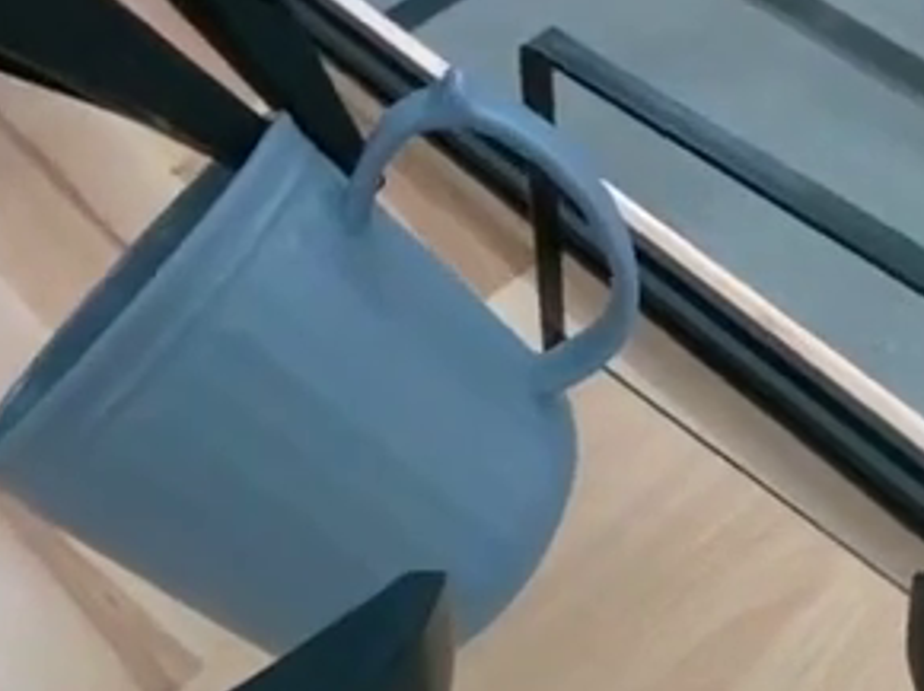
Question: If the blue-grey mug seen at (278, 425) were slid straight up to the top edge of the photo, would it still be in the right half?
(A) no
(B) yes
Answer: A

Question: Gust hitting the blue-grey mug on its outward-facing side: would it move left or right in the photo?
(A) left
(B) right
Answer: B

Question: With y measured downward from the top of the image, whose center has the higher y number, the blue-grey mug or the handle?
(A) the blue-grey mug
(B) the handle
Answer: A

